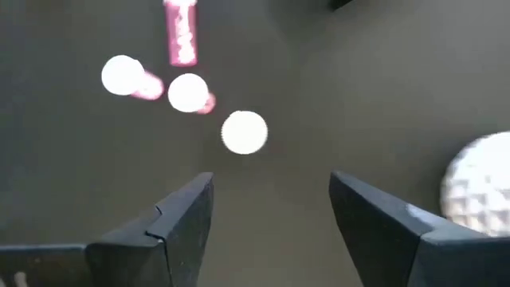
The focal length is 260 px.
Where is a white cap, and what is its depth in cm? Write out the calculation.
Position in the image: (123, 72)
Edges: (113, 93), (130, 58)
Apparent size = sqrt((130 - 113)^2 + (93 - 58)^2) = 39 px
Physical size ≈ 2.8 cm
Distance = focal length * physical size / apparent size = 260 * 2.8 / 39 = 18.7 cm
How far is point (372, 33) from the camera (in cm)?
24.9
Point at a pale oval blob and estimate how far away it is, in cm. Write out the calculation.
Position in the image: (245, 127)
Edges: (221, 132), (267, 132)
Apparent size = 267 - 221 = 46 px
Physical size ≈ 3.4 cm
Distance = focal length * physical size / apparent size = 260 * 3.4 / 46 = 19.2 cm
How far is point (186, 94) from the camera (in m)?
0.188
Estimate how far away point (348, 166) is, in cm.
25.2
